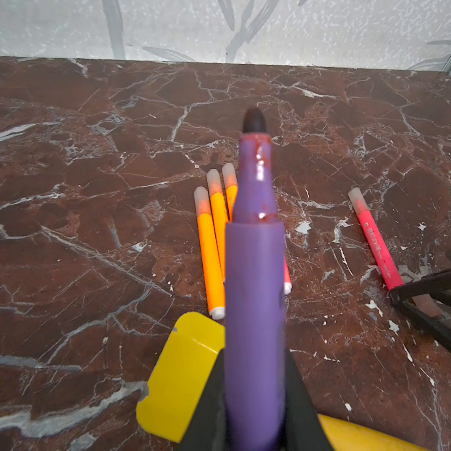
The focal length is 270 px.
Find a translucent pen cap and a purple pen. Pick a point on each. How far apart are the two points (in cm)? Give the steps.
Translucent pen cap: pixel (356, 197), depth: about 32.9 cm
Purple pen: pixel (254, 353), depth: about 6.0 cm
Offset across the image: about 13.3 cm
Depth offset = 32.9 - 6.0 = 26.9 cm
Total distance = sqrt(offset across the image^2 + depth offset^2) = sqrt(13.3^2 + 26.9^2) = 30.0 cm
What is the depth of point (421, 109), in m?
0.527
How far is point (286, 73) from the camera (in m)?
0.522
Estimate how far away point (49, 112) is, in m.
0.346
